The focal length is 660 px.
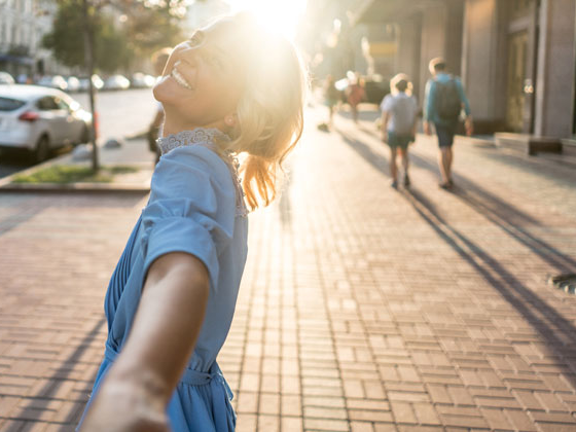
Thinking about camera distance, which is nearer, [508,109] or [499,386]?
[499,386]

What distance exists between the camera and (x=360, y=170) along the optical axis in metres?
12.9

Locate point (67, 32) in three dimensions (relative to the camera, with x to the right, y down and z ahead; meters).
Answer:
(-22.06, -18.36, 66.40)

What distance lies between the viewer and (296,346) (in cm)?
427

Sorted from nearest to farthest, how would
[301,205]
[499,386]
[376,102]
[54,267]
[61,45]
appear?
[499,386] < [54,267] < [301,205] < [376,102] < [61,45]

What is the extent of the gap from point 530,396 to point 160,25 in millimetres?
13011

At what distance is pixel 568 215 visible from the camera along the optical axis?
841cm

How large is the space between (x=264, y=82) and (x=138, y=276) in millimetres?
503

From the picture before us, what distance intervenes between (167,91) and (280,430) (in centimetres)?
221

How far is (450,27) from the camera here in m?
24.7

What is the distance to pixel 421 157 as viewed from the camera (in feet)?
48.8

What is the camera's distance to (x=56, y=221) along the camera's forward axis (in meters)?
8.27

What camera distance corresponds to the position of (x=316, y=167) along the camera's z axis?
1342 cm

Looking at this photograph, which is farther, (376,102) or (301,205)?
(376,102)

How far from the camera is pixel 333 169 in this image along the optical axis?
514 inches

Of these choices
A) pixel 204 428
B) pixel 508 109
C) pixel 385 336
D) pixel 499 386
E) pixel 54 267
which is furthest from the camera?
pixel 508 109

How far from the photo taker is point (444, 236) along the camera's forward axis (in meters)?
7.40

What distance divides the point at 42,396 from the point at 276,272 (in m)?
2.78

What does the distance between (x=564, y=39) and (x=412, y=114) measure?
5.55 m

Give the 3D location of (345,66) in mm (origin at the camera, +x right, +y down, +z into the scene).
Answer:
(4486, -11758, 51960)

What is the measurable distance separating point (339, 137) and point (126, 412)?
62.7 feet

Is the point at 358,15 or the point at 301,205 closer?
the point at 301,205

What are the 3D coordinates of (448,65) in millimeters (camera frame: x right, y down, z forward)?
(5997, -5614, 24601)
